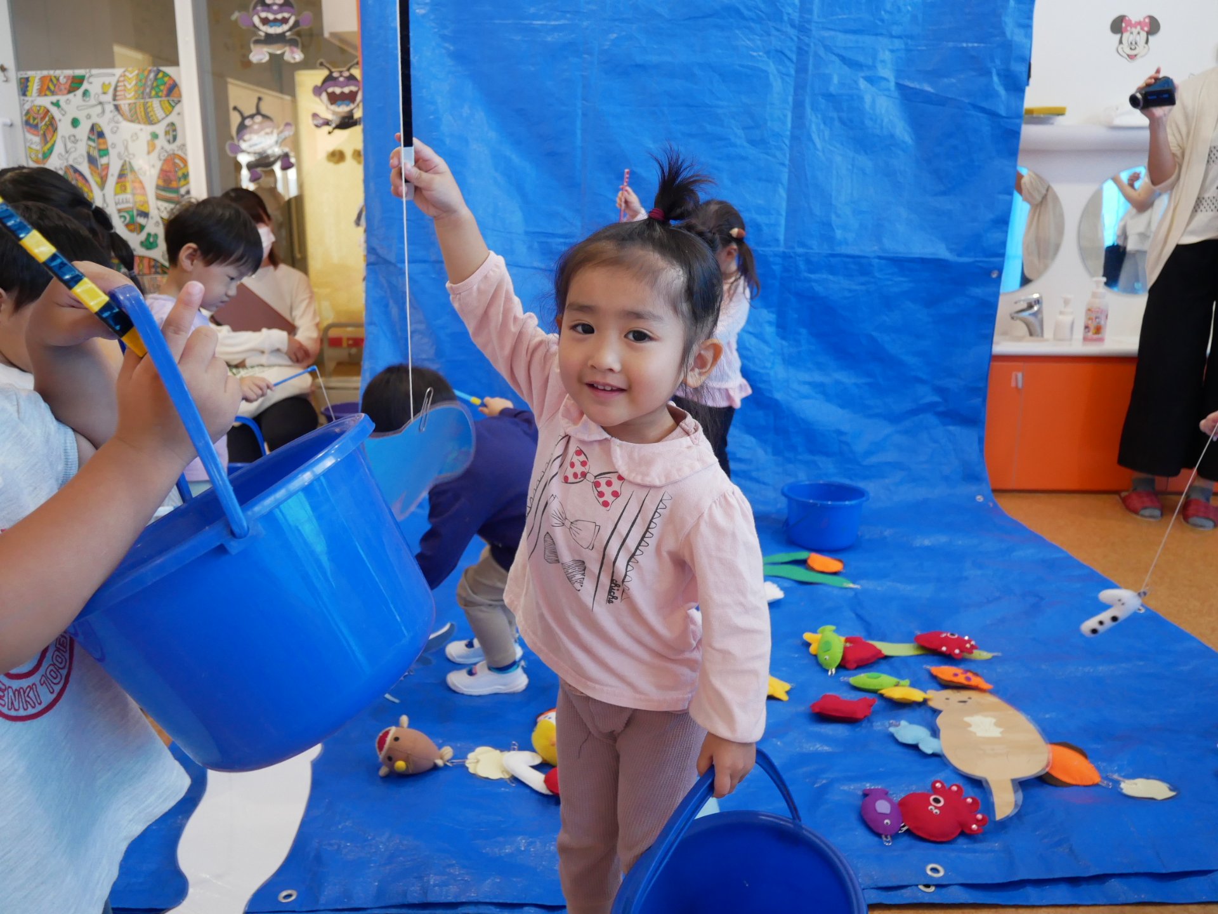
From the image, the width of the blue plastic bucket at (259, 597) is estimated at 24 centimeters.
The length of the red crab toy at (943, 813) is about 10 centimeters.
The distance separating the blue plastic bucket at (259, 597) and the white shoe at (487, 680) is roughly 93 centimeters.
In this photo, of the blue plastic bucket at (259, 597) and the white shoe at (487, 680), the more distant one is the white shoe.
